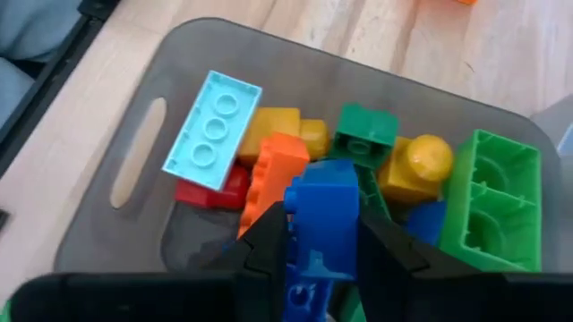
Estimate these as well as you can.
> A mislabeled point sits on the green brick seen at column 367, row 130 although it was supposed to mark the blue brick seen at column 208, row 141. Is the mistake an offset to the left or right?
right
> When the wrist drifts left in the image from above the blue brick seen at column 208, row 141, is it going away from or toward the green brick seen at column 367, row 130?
away from
